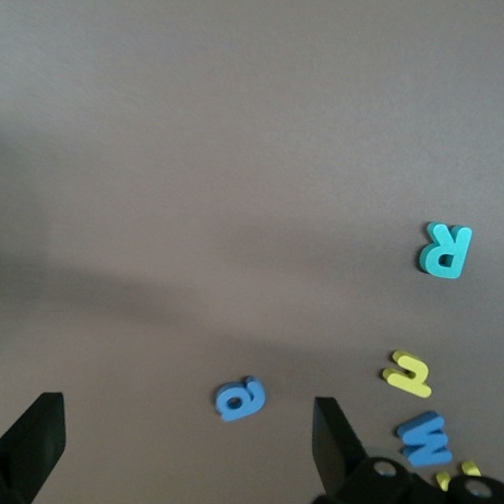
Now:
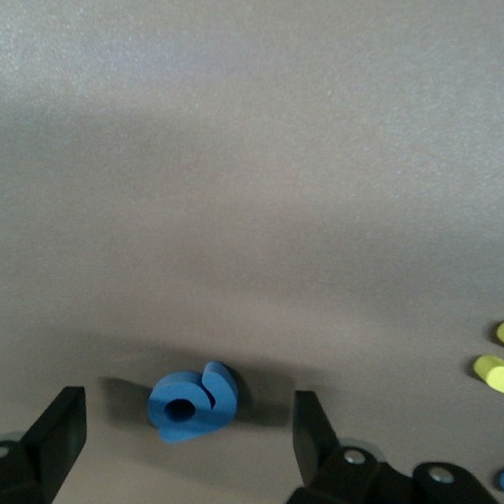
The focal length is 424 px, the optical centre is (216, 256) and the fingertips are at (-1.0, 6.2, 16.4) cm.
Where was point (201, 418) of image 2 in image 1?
[245, 406]
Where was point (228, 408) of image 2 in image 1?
[260, 400]
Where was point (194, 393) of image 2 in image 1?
[241, 393]
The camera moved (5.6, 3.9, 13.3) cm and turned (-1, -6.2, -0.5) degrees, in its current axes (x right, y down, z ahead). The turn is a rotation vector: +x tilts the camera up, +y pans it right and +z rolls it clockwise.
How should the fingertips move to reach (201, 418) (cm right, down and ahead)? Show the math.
Same point in image 1: (245, 406)
Lens distortion: small
Corrected for the turn = (245, 406) rotated by (1, 6.2, 0.5) degrees = (290, 400)
Disparity in x = 290 - 201 = 89 px
Pixels from centre = 290 - 216 = 74 px
Depth = (focal length · move right - pixels from centre · move ahead) / disparity = (424 · 5.6 - 74 · 13.3) / 89 = (2374.4 - 984.2) / 89 = 1390.2 / 89 = 15.6 cm
Right of the camera = (x - centre x) · depth / focal length = (201 - 216) · 15.6 / 424 = -0.6 cm
Down from the camera = (y - centre y) · depth / focal length = (418 - 256) · 15.6 / 424 = 6.0 cm
Offset = (right, down, depth) - fingertips = (-0.6, 6.0, 15.6) - (-1.0, 6.2, 16.4) = (0.4, -0.2, -0.8) cm
Between the fingers? yes
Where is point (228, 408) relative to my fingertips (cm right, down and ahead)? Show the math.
Same point in image 1: (260, 400)
Lens distortion: small
Corrected for the turn = (260, 400) rotated by (1, 6.2, 0.5) degrees = (305, 395)
Disparity in x = 305 - 228 = 77 px
Pixels from centre = 305 - 216 = 89 px
Depth = (focal length · move right - pixels from centre · move ahead) / disparity = (424 · 5.6 - 89 · 13.3) / 77 = (2374.4 - 1183.7) / 77 = 1190.7 / 77 = 15.5 cm
Right of the camera = (x - centre x) · depth / focal length = (228 - 216) · 15.5 / 424 = 0.4 cm
Down from the camera = (y - centre y) · depth / focal length = (408 - 256) · 15.5 / 424 = 5.6 cm
Offset = (right, down, depth) - fingertips = (0.4, 5.6, 15.5) - (-1.0, 6.2, 16.4) = (1.4, -0.6, -0.9) cm
Between the fingers? yes
